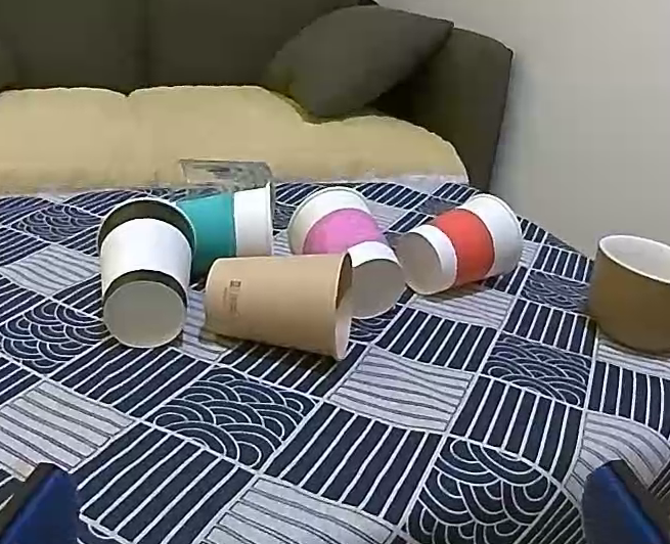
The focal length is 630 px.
Operator: Say how far the black-banded cup @ (x=145, y=277) is from the patterned tablecloth @ (x=230, y=469).
Robot: About 13.5 centimetres.
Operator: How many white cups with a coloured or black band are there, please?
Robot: There are four white cups with a coloured or black band.
Operator: I'd like to know which is nearer the camera: the brown mug @ (x=650, y=292) or the black-banded cup @ (x=145, y=277).
Robot: The closer one is the black-banded cup.
Operator: How far is the patterned tablecloth @ (x=230, y=469) from me, looking through this camera?
Robot: The camera is 30.3 centimetres from the patterned tablecloth @ (x=230, y=469).
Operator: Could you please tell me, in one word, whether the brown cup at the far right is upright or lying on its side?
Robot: Upright.
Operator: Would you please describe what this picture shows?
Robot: Several cups, most of them tipped over, rest on a navy and white patterned cloth, with a dark sofa with yellowish seat cushions behind them.
